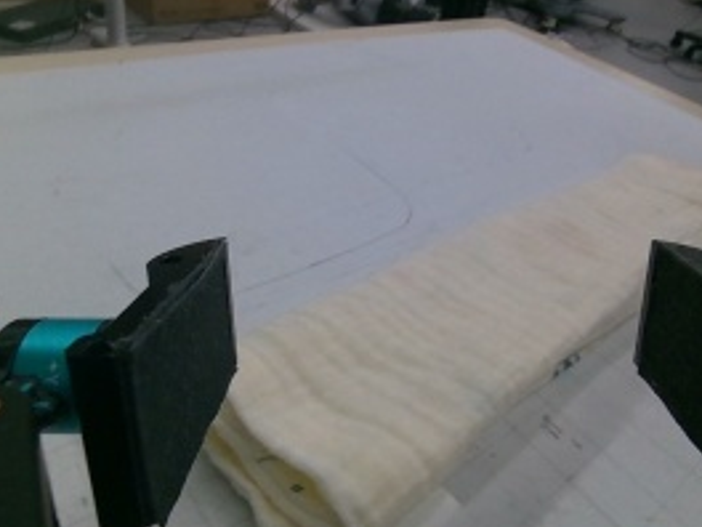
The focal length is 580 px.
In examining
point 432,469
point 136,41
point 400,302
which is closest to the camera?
point 432,469

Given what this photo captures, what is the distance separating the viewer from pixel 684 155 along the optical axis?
1.313 feet

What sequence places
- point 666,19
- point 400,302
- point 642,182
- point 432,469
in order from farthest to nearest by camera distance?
point 666,19 → point 642,182 → point 400,302 → point 432,469

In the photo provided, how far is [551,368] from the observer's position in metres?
0.19

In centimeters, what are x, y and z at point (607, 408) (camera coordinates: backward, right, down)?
(-20.9, 9.5, 5.3)

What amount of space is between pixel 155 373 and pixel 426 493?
0.330 feet

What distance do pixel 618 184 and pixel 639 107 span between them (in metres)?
0.22

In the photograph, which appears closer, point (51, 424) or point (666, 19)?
point (51, 424)

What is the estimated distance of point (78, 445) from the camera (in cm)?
17.2

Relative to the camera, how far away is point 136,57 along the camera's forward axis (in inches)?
15.44

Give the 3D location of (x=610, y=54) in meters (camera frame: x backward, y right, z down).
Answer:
(-2.863, 1.333, -1.074)

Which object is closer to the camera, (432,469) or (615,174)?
(432,469)

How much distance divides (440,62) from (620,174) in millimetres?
222

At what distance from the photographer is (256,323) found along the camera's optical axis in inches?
8.59

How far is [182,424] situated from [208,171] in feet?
0.75

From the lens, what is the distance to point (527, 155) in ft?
1.19

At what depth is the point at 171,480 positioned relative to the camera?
0.08 metres

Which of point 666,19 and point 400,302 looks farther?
point 666,19

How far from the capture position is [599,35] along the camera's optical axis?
3136 millimetres

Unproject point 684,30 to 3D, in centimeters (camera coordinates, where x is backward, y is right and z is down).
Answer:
(-325.2, 197.0, -137.4)

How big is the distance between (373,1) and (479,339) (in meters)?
2.46

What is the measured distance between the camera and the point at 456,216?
29.5 cm

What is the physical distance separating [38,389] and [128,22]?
243.5 cm
